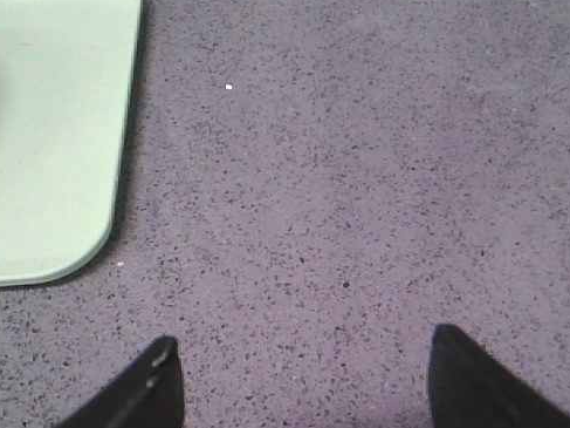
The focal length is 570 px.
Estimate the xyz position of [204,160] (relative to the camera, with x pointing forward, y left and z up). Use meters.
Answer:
(0.345, 0.048, 0.032)

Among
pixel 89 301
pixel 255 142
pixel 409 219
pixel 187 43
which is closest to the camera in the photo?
pixel 89 301

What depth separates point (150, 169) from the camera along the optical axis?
13.45 inches

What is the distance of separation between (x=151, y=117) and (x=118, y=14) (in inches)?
4.43

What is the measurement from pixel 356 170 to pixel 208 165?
0.087m

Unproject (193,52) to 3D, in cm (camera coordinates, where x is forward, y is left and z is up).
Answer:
(40.6, 6.4, 11.3)

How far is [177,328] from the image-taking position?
0.918 ft

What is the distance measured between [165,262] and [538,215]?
0.201 metres

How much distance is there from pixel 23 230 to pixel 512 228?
0.262 m

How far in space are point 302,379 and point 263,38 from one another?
25.1 centimetres

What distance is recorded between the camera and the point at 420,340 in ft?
0.885

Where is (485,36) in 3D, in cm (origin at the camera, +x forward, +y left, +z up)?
(40.1, -14.0, 12.3)

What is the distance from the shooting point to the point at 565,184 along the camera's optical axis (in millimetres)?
320

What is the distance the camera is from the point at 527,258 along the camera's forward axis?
293 mm

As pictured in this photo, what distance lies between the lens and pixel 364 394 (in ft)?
0.840

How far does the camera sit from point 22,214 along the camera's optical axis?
32.3 cm

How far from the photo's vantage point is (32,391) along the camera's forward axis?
26.5 cm

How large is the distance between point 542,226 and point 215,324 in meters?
0.178

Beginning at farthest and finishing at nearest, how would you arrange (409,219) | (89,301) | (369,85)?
1. (369,85)
2. (409,219)
3. (89,301)

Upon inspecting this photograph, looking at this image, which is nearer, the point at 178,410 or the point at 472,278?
the point at 178,410

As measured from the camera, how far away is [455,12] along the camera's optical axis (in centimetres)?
41.9

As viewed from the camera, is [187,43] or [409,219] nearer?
[409,219]

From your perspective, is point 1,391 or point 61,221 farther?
point 61,221
